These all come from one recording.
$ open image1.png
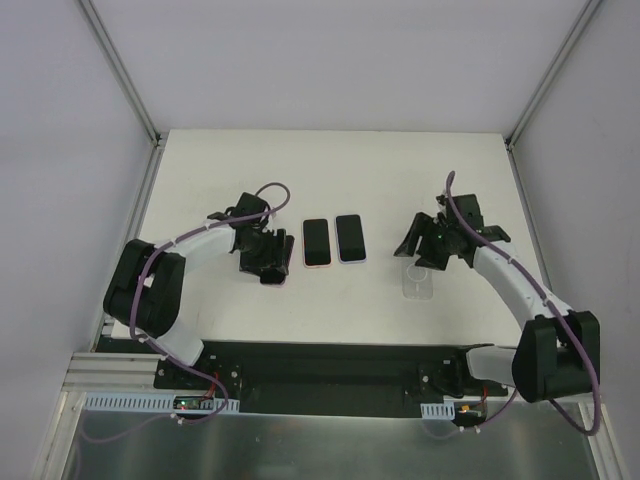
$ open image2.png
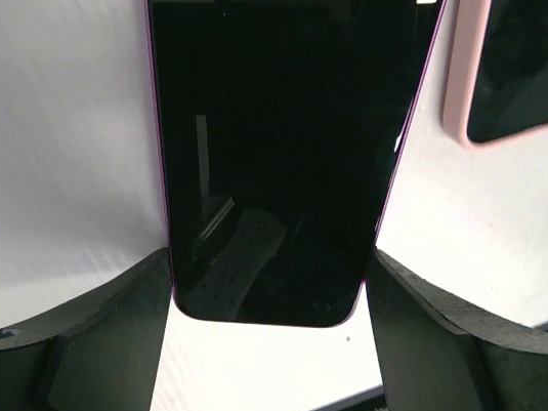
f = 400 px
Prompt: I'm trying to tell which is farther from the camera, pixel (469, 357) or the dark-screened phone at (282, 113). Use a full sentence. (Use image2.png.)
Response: Of pixel (469, 357) and the dark-screened phone at (282, 113), the camera is farther from the dark-screened phone at (282, 113).

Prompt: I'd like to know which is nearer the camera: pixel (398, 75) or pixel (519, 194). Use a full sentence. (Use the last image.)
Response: Looking at pixel (398, 75) and pixel (519, 194), the camera sits closer to pixel (398, 75).

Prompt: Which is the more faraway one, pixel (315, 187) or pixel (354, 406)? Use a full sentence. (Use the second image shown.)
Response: Of the pair pixel (315, 187) and pixel (354, 406), the one farther out is pixel (354, 406).

